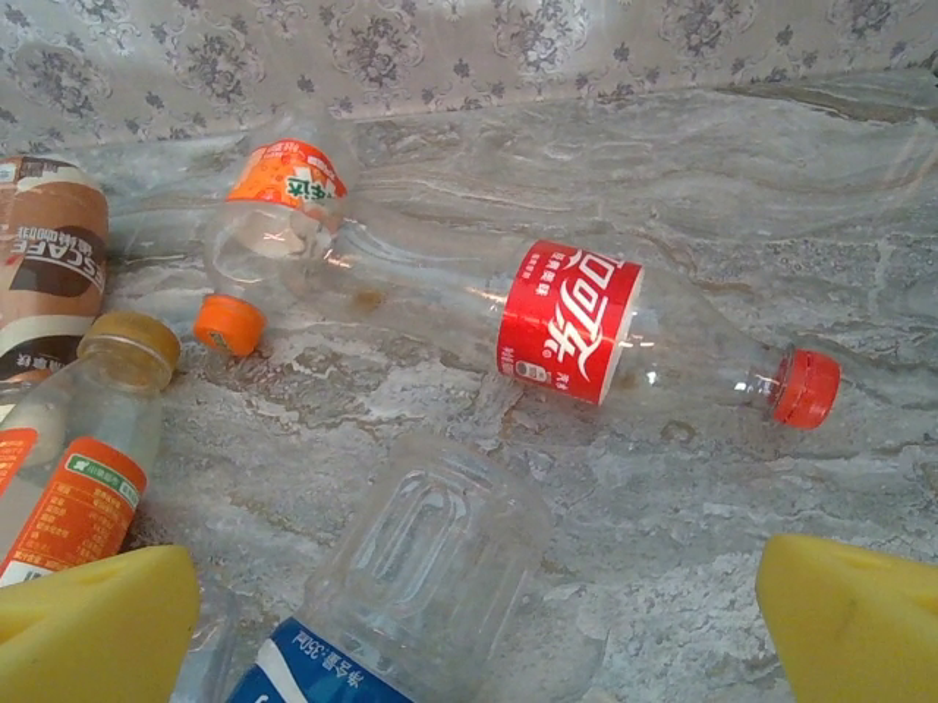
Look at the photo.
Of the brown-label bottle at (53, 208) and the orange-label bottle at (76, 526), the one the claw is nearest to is the orange-label bottle.
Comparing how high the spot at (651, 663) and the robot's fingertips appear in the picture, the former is lower.
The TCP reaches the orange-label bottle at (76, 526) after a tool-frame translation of 0.139 m to the left, 0.068 m down and 0.085 m forward.
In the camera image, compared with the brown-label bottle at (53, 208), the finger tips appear lower.
